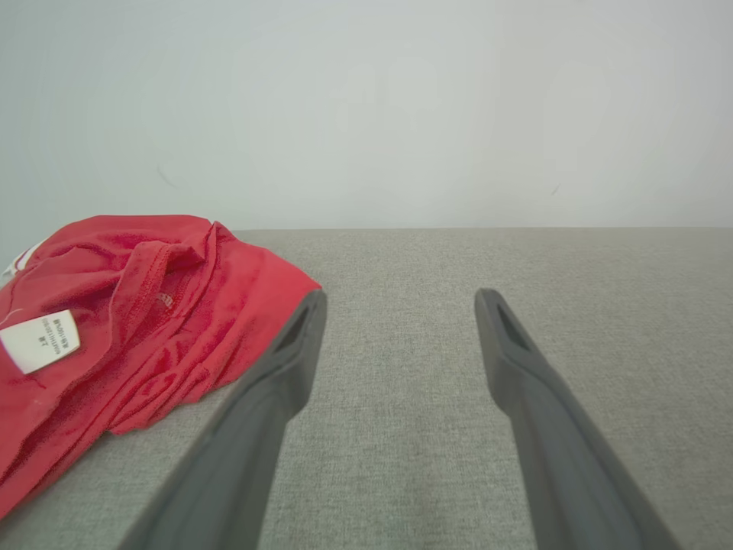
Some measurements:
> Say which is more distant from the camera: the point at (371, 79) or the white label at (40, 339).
point at (371, 79)
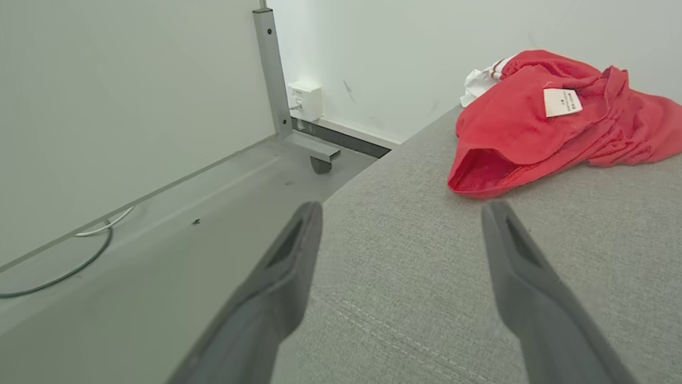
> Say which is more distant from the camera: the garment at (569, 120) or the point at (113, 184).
point at (113, 184)
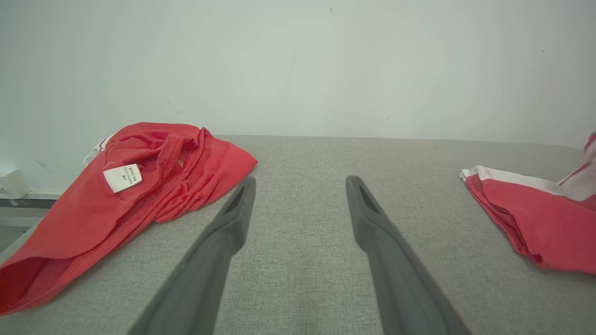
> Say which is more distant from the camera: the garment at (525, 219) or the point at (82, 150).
point at (82, 150)
